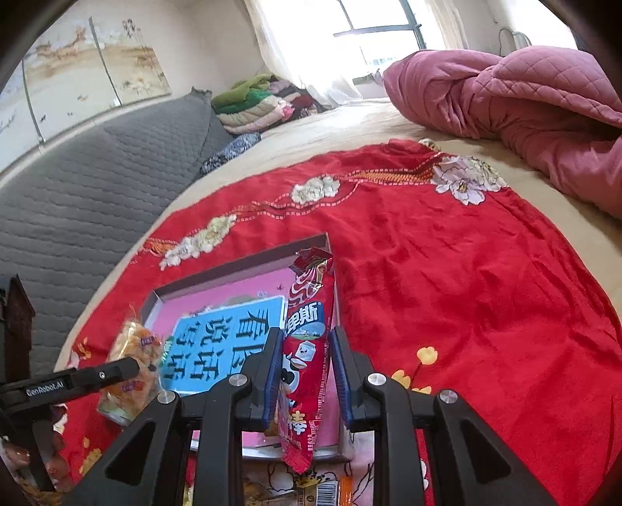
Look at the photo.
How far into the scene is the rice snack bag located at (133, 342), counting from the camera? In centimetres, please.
16.7

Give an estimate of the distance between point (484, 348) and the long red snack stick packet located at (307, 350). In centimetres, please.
14.4

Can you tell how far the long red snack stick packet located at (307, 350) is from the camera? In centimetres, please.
10.7

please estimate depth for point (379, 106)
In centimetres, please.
101.2

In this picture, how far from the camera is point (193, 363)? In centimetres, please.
22.7

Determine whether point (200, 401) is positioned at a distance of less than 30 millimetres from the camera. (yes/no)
no

